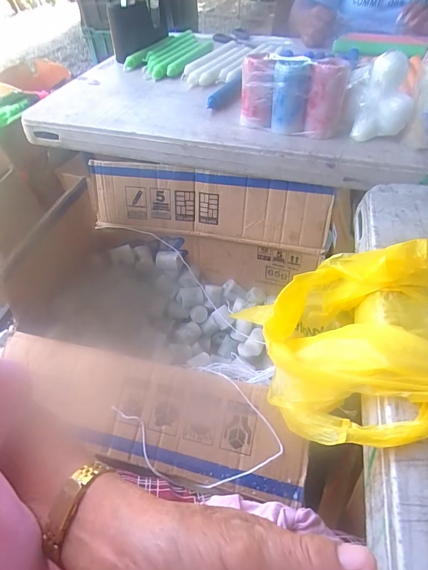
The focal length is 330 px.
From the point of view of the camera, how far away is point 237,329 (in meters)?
0.623

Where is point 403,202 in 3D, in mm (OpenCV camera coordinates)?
(225, -97, 390)

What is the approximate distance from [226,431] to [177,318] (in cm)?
30.7

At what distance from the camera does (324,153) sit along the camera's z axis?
18.92 inches

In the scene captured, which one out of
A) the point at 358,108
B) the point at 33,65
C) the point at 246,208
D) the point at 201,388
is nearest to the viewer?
the point at 201,388

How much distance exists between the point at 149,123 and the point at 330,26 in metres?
0.528

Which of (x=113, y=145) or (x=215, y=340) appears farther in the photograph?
(x=215, y=340)

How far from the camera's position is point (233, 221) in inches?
22.81

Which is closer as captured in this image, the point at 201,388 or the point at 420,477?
the point at 420,477

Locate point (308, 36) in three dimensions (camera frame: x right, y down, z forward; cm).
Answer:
(22.5, -59.2, 78.4)

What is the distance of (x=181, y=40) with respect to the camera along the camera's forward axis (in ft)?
2.777

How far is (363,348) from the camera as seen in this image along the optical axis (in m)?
0.258

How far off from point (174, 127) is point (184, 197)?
11.7cm

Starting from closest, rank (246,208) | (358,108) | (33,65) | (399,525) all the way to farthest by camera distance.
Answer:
(399,525), (358,108), (246,208), (33,65)

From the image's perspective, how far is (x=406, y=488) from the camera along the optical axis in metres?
0.201

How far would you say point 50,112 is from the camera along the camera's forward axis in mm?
646

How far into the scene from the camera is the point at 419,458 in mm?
210

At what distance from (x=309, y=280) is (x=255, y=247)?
26.1cm

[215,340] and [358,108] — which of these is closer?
[358,108]

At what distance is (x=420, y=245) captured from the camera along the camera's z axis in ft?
0.975

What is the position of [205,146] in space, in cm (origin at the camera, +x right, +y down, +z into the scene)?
(-1.3, -22.0, 52.0)

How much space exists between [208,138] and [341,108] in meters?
0.199

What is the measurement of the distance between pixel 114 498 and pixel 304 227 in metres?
0.468
